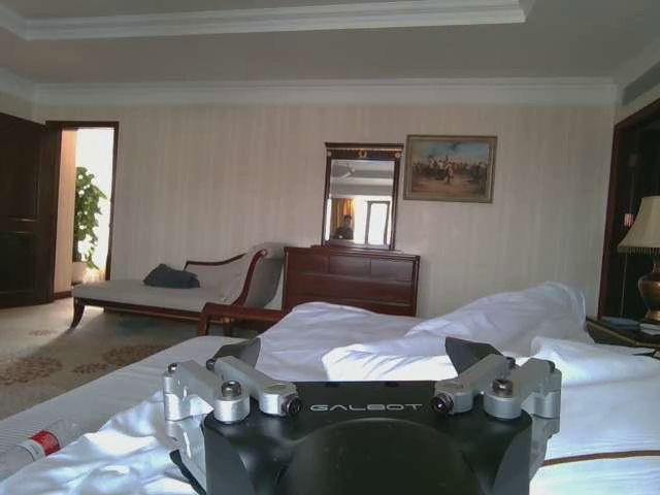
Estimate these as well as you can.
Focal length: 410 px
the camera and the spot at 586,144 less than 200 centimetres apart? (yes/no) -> no
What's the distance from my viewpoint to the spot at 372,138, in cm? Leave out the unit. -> 382.9
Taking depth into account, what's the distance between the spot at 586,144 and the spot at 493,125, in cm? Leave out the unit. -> 78.9
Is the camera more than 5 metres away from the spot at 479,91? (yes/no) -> no
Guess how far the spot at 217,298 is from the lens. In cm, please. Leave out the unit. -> 349.3
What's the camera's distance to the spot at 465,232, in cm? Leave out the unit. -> 368.0
